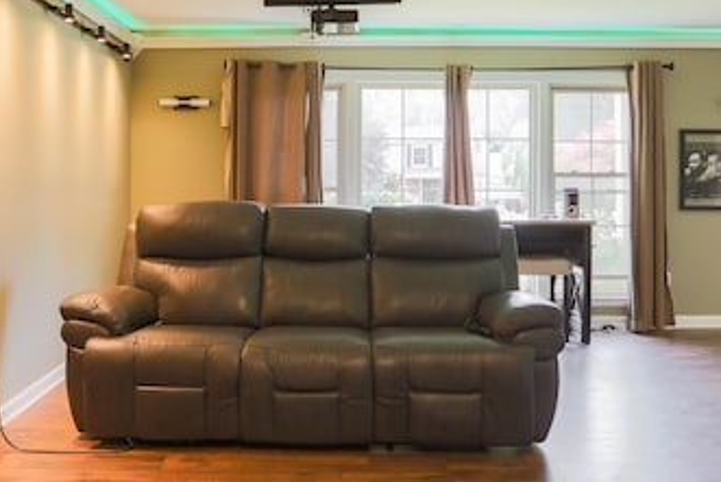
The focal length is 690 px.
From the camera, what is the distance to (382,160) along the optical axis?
5919mm

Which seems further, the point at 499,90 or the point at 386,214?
the point at 499,90

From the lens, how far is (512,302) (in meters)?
3.41

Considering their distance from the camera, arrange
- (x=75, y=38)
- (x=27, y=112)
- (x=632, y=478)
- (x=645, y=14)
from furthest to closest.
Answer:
(x=645, y=14) → (x=75, y=38) → (x=27, y=112) → (x=632, y=478)

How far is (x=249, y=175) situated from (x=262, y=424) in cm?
288

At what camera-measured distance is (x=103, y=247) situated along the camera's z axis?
4936mm

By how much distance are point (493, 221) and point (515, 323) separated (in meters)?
0.81

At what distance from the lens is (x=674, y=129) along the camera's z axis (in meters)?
5.97

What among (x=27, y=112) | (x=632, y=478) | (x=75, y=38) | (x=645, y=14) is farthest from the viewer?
(x=645, y=14)

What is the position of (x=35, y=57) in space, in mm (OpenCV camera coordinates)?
(-1792, -1010, 3635)

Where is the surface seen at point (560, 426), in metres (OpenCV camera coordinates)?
(0.98, 0.91, 3.58)

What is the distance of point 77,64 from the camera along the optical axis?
169 inches

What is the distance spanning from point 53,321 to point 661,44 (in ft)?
16.9

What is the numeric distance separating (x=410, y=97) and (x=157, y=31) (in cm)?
219

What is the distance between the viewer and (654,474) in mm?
3024

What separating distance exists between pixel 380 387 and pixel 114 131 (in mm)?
3177

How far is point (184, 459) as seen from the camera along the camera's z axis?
9.99ft

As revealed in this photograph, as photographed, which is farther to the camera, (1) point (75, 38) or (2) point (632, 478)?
(1) point (75, 38)

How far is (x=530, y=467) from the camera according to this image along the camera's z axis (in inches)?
121

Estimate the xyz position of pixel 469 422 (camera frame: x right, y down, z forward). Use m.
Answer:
(0.47, 0.79, 3.15)

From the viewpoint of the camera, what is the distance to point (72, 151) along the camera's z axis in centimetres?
427

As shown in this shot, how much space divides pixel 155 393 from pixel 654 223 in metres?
4.39
